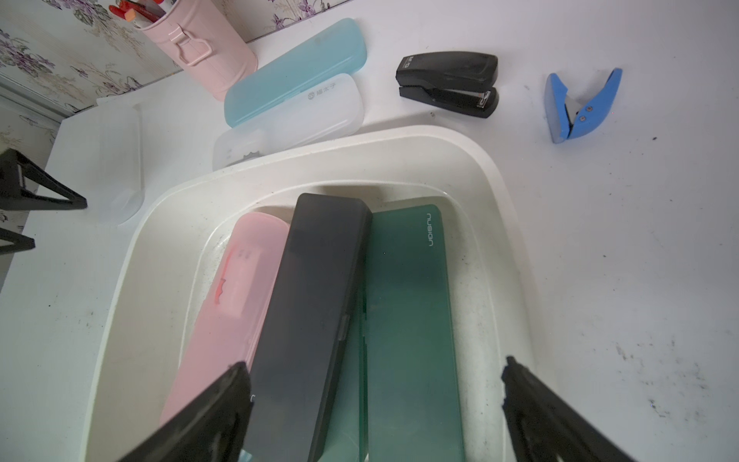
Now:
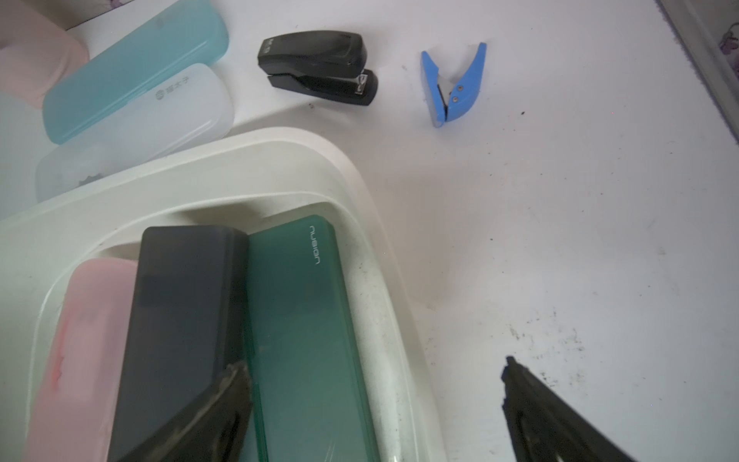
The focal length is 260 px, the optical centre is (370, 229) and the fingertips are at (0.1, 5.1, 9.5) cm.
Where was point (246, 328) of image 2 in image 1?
[361, 288]
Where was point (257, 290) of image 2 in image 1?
[374, 258]
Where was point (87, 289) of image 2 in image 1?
[246, 234]
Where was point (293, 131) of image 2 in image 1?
[441, 130]
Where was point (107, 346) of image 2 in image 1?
[256, 279]
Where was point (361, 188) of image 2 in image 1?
[500, 184]
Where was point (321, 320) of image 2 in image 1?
[427, 295]
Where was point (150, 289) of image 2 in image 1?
[298, 240]
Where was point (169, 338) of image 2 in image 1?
[309, 280]
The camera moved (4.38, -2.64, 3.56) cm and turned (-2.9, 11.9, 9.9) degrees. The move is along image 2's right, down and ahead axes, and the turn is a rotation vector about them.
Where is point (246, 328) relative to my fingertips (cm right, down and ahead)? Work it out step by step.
In image 1: (361, 288)
Lens distortion: small
With the camera's turn undone = (361, 288) rotated by (2.9, -11.9, -9.9) degrees = (316, 281)
Shift in x = 316 − 246 = 70 px
Pixels from centre = 316 − 370 = -54 px
Depth = (focal length × move right − pixels from centre × move ahead) / shift = (260 × 4.38 − (-54) × 3.56) / 70 = (1138.8 − (-192.24)) / 70 = 1331.04 / 70 = 19.0 cm
Right of the camera ≈ -9.1 cm
Down from the camera ≈ 6.8 cm
Offset = (right, down, depth) − fingertips = (-9.1, 6.8, 19.0) − (0.1, 5.1, 9.5) = (-9.2, 1.7, 9.5) cm
Would the fingertips close on that exact spot? no
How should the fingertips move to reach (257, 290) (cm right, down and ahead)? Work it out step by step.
In image 1: (374, 258)
Lens distortion: small
With the camera's turn undone = (374, 258) rotated by (2.9, -11.9, -9.9) degrees = (324, 249)
Shift in x = 324 − 257 = 67 px
Pixels from centre = 324 − 370 = -46 px
Depth = (focal length × move right − pixels from centre × move ahead) / shift = (260 × 4.38 − (-46) × 3.56) / 67 = (1138.8 − (-163.76)) / 67 = 1302.56 / 67 = 19.4 cm
Right of the camera ≈ -8.4 cm
Down from the camera ≈ 4.2 cm
Offset = (right, down, depth) − fingertips = (-8.4, 4.2, 19.4) − (0.1, 5.1, 9.5) = (-8.5, -0.9, 9.9) cm
Would the fingertips close on that exact spot? no
